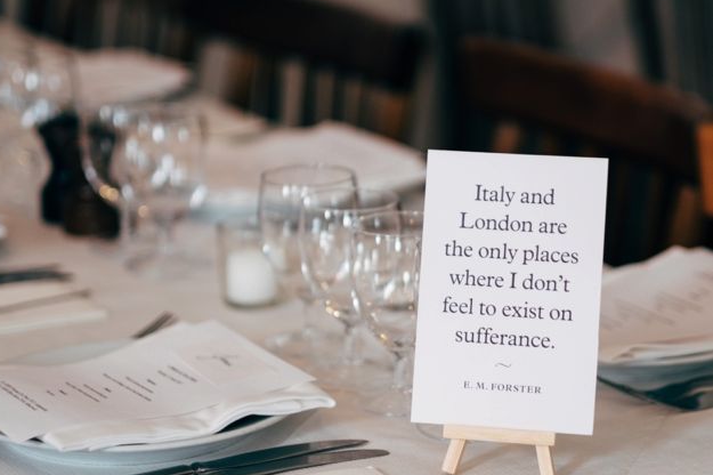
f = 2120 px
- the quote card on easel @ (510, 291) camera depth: 1.47m
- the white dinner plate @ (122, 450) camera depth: 1.47m
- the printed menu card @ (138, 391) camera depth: 1.57m
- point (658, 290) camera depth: 1.83m
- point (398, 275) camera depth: 1.59m
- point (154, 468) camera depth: 1.49m
